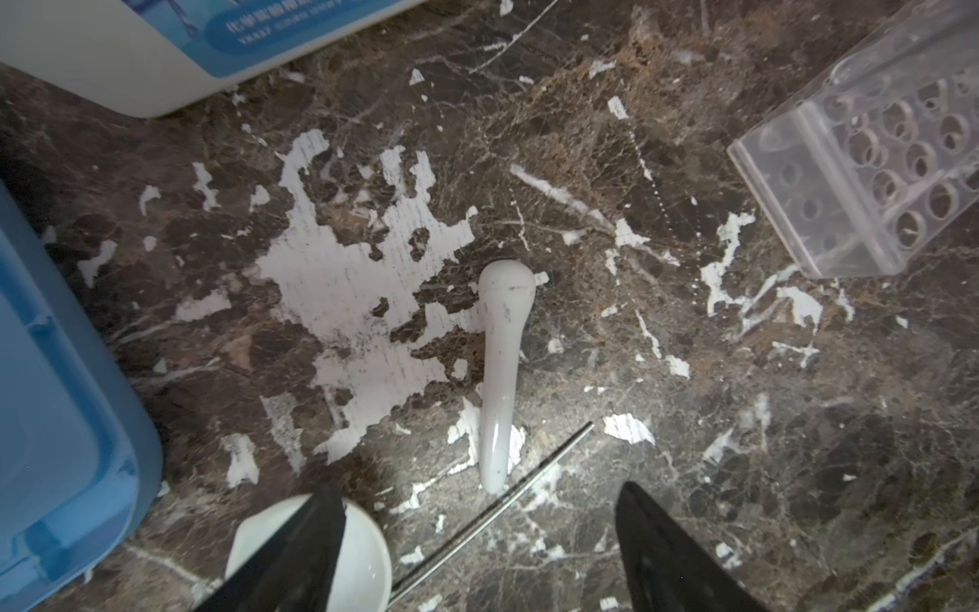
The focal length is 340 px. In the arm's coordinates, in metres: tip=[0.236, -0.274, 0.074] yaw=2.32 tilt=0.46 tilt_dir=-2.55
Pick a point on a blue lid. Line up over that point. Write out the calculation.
Blue lid: pixel (79, 440)
Going straight down, the gripper lands at: (462, 418)
Offset right in the picture ≈ -0.165 m
Offset up in the picture ≈ -0.002 m
Picture right, in the arm's axes = (cos(yaw), sin(yaw)) = (cos(2.32), sin(2.32)) = (-0.681, 0.732)
Picture up, in the arm's axes = (-sin(yaw), cos(yaw)) = (-0.732, -0.681)
Move = offset right × picture right + offset up × picture up = -0.165 × (-0.681, 0.732) + (-0.002) × (-0.732, -0.681) = (0.114, -0.119) m
Goal = tip + move = (0.236, -0.274) + (0.114, -0.119) = (0.350, -0.393) m
Distance to move = √(0.114² + (-0.119)²) = 0.165 m
Lined up already (within 0.02 m)? 0.165 ≥ 0.02, so no
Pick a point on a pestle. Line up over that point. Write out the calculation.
Pestle: pixel (508, 287)
Going straight down, the gripper lands at: (462, 418)
Offset right in the picture ≈ 0.018 m
Offset up in the picture ≈ 0.057 m
Picture right, in the arm's axes = (cos(yaw), sin(yaw)) = (cos(2.32), sin(2.32)) = (-0.681, 0.732)
Picture up, in the arm's axes = (-sin(yaw), cos(yaw)) = (-0.732, -0.681)
Move = offset right × picture right + offset up × picture up = 0.018 × (-0.681, 0.732) + 0.057 × (-0.732, -0.681) = (-0.054, -0.026) m
Goal = tip + move = (0.236, -0.274) + (-0.054, -0.026) = (0.182, -0.300) m
Distance to move = √((-0.054)² + (-0.026)²) = 0.060 m
Lined up already (within 0.02 m)? 0.060 ≥ 0.02, so no
